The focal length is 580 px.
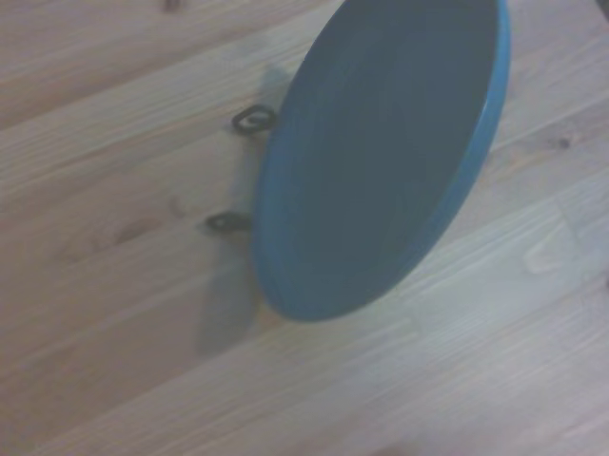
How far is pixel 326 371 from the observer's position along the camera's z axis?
37.5cm

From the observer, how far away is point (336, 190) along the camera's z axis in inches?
13.19

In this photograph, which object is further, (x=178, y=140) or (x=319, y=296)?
(x=178, y=140)

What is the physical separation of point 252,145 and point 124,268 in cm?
12.1

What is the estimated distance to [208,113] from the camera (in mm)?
415

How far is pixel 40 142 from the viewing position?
40.1cm

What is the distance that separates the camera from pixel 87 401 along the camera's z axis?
359mm

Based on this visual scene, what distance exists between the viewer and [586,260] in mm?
408

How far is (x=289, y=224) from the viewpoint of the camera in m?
0.351

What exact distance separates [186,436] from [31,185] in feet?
0.634

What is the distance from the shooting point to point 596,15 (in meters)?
0.461

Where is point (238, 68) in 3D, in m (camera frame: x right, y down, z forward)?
(-0.047, -0.118, 0.426)

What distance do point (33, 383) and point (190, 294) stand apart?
106 mm

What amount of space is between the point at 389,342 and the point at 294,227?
103 mm

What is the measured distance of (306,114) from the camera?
1.215 ft

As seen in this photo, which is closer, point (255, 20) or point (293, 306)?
point (293, 306)

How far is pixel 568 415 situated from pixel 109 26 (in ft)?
1.351

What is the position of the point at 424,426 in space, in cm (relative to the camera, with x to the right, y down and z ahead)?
(7.7, 12.3, 37.1)

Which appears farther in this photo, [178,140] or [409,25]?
[178,140]

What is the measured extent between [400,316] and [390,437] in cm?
7.6

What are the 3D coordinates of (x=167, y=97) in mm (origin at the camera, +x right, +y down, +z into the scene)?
(-95, -95, 416)
